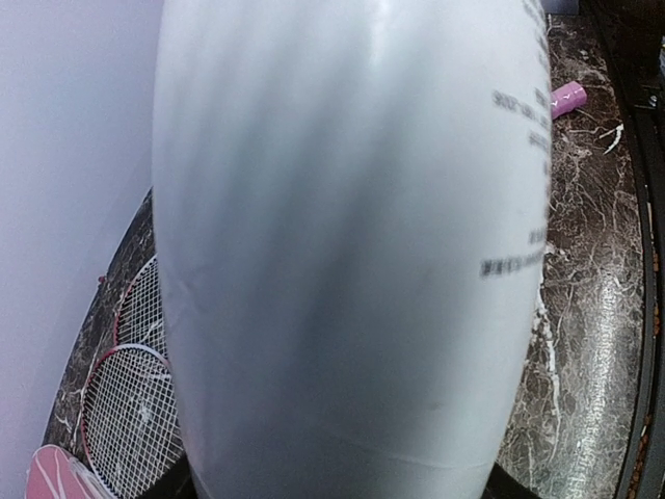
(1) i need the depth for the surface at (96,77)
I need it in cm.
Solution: Looking through the camera, the surface at (96,77) is about 48 centimeters away.
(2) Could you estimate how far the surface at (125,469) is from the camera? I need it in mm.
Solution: The z-distance from the camera to the surface at (125,469) is 325 millimeters.
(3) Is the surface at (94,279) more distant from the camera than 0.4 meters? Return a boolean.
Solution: true
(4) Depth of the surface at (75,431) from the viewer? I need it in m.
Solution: The camera is separated from the surface at (75,431) by 0.39 meters.
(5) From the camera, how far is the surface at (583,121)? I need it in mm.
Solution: The surface at (583,121) is at a depth of 299 millimeters.
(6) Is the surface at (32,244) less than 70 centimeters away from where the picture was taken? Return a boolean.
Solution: true
